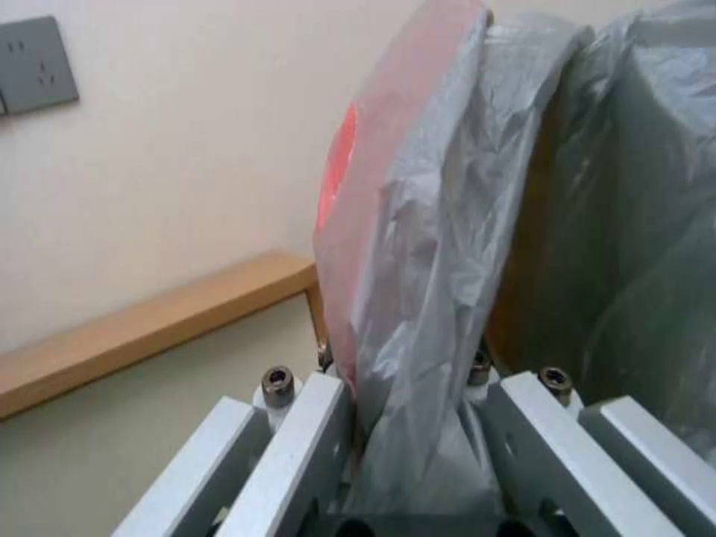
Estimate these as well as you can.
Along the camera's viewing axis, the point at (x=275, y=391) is 7.5 centimeters out.
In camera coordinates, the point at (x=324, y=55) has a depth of 63.4 centimeters.
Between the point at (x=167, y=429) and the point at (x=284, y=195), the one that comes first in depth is the point at (x=167, y=429).
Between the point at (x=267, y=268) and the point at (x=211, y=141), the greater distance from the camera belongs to the point at (x=211, y=141).
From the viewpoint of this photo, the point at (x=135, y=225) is 55.4 centimeters away.
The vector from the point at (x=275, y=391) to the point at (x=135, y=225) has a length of 58.2 centimeters.
